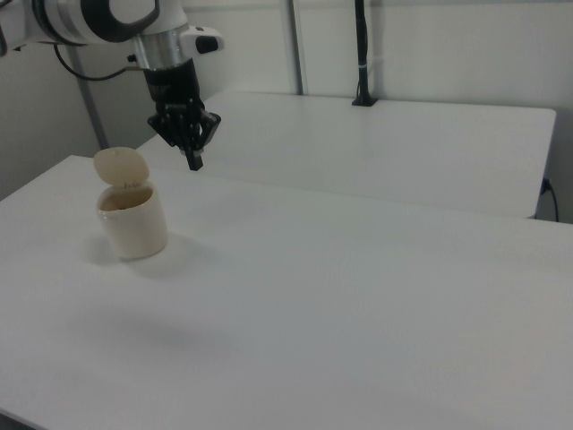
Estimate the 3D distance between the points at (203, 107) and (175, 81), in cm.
6.3
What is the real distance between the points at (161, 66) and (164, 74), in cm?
1.2
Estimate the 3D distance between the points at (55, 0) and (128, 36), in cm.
9.3
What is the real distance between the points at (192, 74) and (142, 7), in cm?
13.7
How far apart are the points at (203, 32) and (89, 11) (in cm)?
17.6
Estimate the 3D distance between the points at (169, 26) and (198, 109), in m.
0.13
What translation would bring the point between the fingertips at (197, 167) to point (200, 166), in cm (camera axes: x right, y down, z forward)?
0.8, -0.2, -1.2
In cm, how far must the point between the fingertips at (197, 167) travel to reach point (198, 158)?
2.7
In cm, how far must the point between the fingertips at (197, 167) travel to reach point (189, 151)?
3.7
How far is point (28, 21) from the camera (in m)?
0.70
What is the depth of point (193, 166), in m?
0.89
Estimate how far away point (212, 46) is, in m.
0.79
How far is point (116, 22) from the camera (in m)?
0.67
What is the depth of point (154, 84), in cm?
79.4
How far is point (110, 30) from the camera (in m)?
0.67
